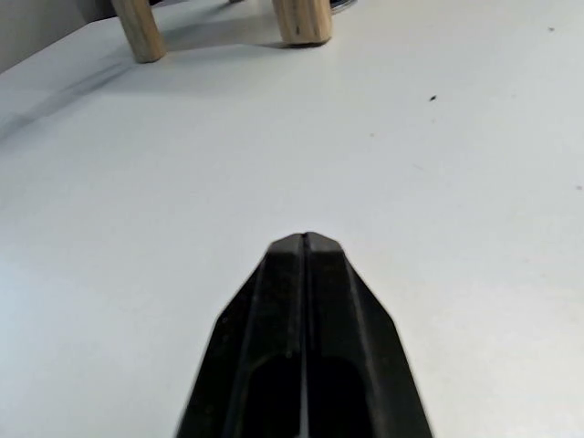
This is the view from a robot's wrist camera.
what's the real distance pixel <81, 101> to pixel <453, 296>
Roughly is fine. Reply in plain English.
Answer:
Looks like 16 inches.
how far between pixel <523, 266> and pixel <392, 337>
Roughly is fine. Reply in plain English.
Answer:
2 inches or so.
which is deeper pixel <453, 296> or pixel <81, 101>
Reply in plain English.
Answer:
It would be pixel <81, 101>.
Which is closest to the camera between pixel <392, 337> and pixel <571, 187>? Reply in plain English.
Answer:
Pretty sure it's pixel <392, 337>.
